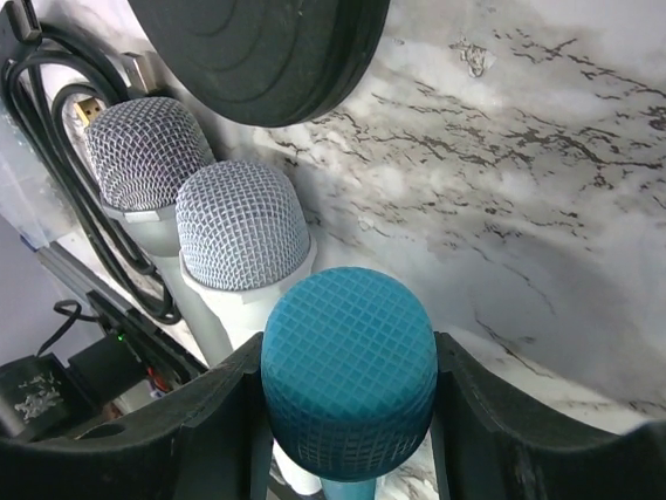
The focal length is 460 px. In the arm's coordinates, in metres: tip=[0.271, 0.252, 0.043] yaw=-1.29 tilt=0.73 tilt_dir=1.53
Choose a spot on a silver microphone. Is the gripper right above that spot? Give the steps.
Silver microphone: pixel (149, 144)
Where the gripper would land: (409, 297)
Offset right in the picture: about -0.091 m
Offset up in the picture: about 0.047 m
Picture right, in the arm's axes = (cos(yaw), sin(yaw)) = (cos(-1.29), sin(-1.29)) = (0.277, -0.961)
Picture up, in the arm's axes = (-sin(yaw), cos(yaw)) = (0.961, 0.277)
Move = offset right * picture right + offset up * picture up = -0.091 * (0.277, -0.961) + 0.047 * (0.961, 0.277) = (0.020, 0.100) m
Goal = tip + move = (0.271, 0.252) + (0.020, 0.100) = (0.291, 0.352) m
Length of the move = sqrt(0.020^2 + 0.100^2) = 0.102 m
Lined up (within 0.02 m)? 0.102 >= 0.02, so no
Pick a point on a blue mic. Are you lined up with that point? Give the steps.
Blue mic: pixel (349, 346)
Where the gripper would land: (409, 297)
Offset right in the picture: about 0.018 m (measured parallel to the ground, though from here the point appears left of the landing spot)
Offset up in the picture: about 0.026 m (measured parallel to the ground, though from here the point appears below the landing spot)
Picture right, in the arm's axes = (cos(yaw), sin(yaw)) = (cos(-1.29), sin(-1.29)) = (0.277, -0.961)
Picture up, in the arm's axes = (-sin(yaw), cos(yaw)) = (0.961, 0.277)
Move = offset right * picture right + offset up * picture up = 0.018 * (0.277, -0.961) + 0.026 * (0.961, 0.277) = (0.030, -0.010) m
Goal = tip + move = (0.271, 0.252) + (0.030, -0.010) = (0.301, 0.242) m
Length of the move = sqrt(0.030^2 + (-0.010)^2) = 0.032 m
Lined up (within 0.02 m)? 0.032 >= 0.02, so no
